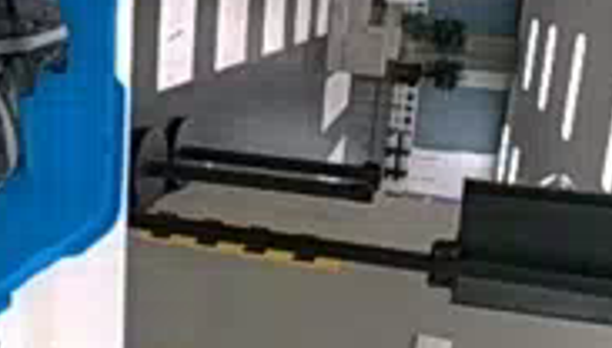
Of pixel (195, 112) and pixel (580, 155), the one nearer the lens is pixel (195, 112).
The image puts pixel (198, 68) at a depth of 3.27 metres.
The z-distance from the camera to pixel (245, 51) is 3.98 metres.
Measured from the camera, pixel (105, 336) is 0.78 metres away.
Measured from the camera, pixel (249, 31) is 4.02 metres away.
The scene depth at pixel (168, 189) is 3.08 metres.
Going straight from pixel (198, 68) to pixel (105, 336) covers 2.58 metres.
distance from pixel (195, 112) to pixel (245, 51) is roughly 0.79 metres
